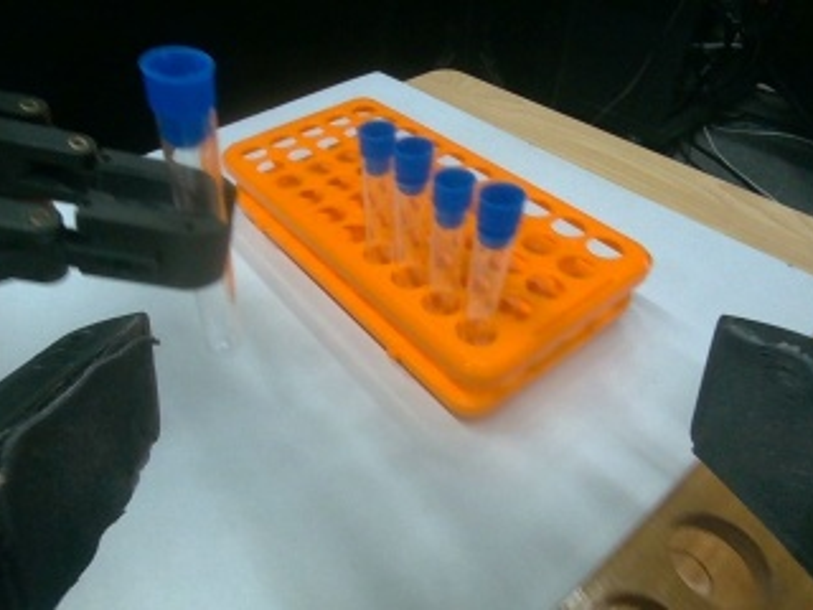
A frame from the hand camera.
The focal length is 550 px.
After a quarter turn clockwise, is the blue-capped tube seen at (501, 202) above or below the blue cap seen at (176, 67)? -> below
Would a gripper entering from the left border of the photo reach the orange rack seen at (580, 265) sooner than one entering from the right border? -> no
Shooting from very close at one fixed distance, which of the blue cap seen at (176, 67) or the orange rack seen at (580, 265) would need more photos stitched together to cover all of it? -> the orange rack
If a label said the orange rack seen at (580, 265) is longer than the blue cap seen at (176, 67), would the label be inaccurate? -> no
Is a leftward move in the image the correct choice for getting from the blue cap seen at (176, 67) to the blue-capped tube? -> no
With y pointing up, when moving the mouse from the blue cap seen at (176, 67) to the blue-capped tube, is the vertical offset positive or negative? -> negative
